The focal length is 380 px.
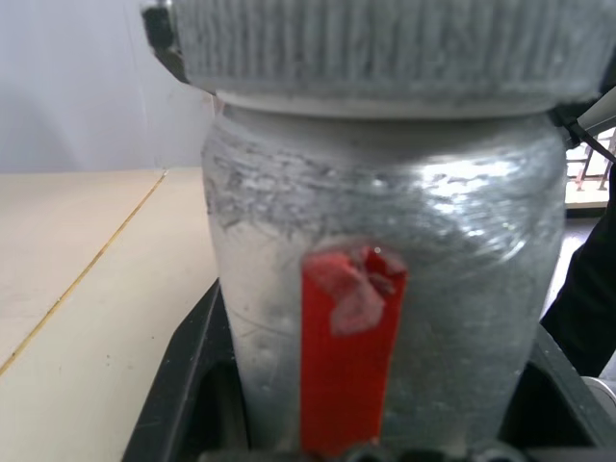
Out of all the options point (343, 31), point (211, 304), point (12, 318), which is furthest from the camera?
point (12, 318)

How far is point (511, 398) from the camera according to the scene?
0.210ft

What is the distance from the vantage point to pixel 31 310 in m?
0.279

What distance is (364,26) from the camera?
1.90 inches

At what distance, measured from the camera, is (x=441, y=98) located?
5.2 cm

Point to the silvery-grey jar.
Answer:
[385,308]

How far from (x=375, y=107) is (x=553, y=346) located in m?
0.053

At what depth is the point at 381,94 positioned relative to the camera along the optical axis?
0.171 feet

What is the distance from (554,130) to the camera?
2.49 inches

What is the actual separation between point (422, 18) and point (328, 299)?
4.0 centimetres

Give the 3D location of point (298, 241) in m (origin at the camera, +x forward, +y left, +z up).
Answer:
(0.059, 0.001, -0.001)

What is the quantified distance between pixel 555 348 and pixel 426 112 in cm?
4.8

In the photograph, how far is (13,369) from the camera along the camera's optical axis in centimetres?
22.4

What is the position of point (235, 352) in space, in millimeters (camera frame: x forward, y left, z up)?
(62, 12, -20)

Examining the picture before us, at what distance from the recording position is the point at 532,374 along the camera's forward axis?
63mm

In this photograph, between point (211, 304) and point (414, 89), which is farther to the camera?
point (211, 304)

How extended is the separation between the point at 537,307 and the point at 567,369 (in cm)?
1.3

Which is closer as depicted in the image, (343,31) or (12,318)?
(343,31)
